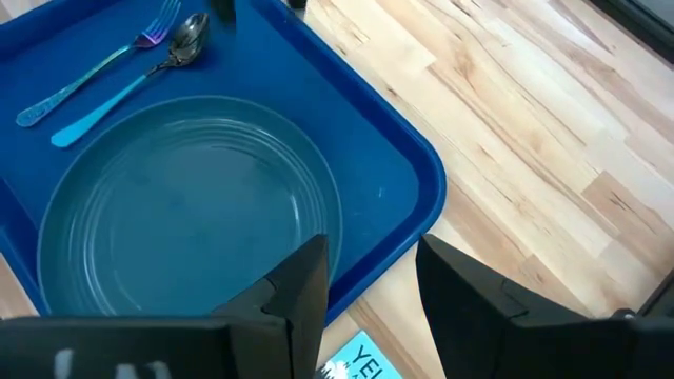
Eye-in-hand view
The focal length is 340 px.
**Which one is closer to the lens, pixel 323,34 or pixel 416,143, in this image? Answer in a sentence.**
That would be pixel 416,143.

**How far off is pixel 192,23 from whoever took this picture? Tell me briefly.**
Around 35.9 cm.

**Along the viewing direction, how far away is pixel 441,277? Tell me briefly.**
8.4 cm from the camera.

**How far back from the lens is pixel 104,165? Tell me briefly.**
30.9 cm.

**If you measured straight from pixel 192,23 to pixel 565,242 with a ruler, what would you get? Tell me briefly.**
approx 44.1 cm

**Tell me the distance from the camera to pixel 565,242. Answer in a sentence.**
It's roughly 33.4 cm from the lens.

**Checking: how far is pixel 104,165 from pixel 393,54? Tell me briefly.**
32.0 cm or so.

